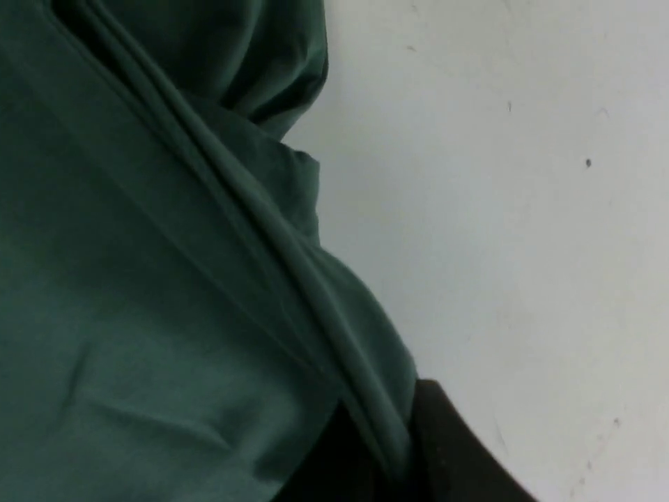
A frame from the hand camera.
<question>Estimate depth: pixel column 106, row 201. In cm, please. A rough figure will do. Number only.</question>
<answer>17</answer>
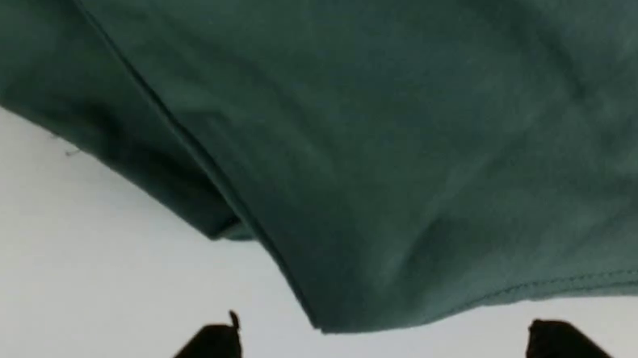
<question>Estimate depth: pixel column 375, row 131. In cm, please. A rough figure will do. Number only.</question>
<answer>17</answer>
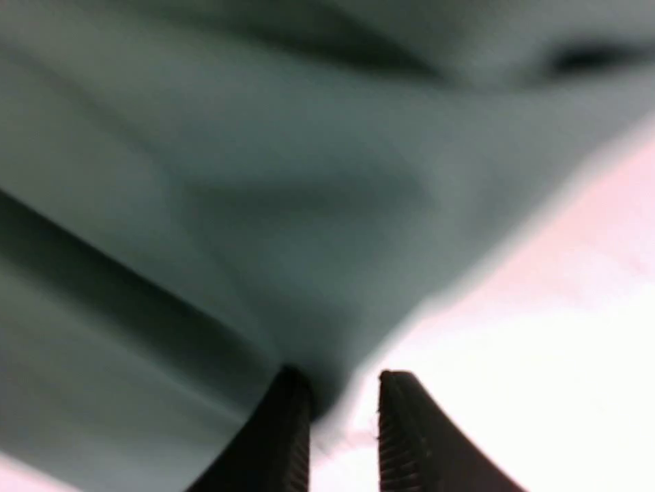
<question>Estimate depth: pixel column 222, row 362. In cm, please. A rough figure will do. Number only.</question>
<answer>16</answer>
